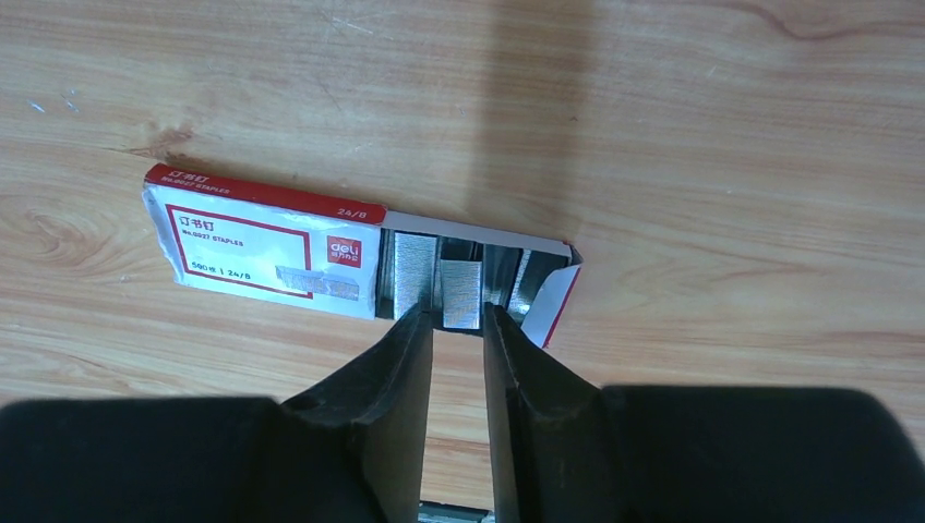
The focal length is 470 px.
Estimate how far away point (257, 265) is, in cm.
14.2
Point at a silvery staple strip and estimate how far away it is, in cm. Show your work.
Position in the image: (460, 272)
Endpoints: (442, 294), (480, 294)
Apparent span = 480 - 442 = 38 px
True span ~ 1.2 cm
Distance = focal length * true span / apparent span = 470 * 1.2 / 38 = 14.8 cm
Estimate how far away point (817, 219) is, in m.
0.125
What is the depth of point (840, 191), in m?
0.119
